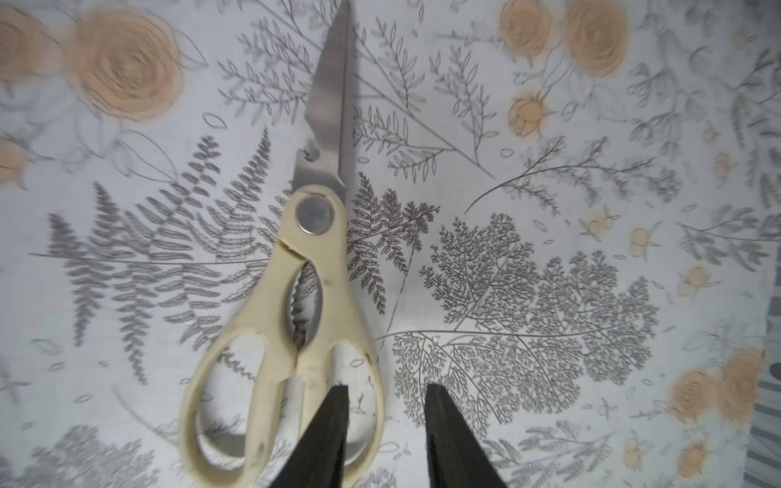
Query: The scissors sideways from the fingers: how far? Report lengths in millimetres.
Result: 31 left
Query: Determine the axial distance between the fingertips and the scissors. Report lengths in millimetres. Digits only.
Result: 40
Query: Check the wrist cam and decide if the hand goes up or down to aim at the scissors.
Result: up
